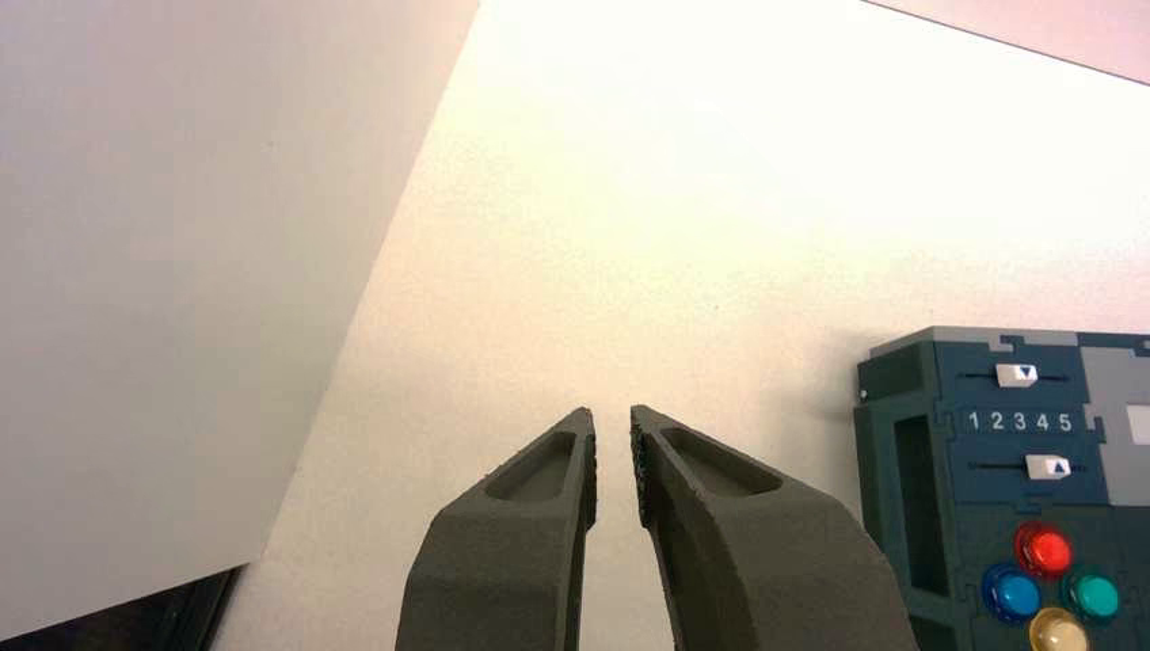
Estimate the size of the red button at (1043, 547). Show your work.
Real size ≈ 3.0 cm
Endpoints: (1043, 524), (1043, 577)
Size in pixels = 577 − 524 = 53 px
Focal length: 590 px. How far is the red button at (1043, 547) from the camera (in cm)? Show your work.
Distance from the camera = focal length × real size / size in pixels = 590 × 3.0 / 53 = 33.4 cm
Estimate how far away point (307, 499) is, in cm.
41.4
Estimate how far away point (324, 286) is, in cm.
39.2
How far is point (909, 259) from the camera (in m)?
0.487
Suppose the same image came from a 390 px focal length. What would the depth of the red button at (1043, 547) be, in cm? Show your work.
Distance from the camera = focal length × real size / size in pixels = 390 × 3.0 / 53 = 22.1 cm
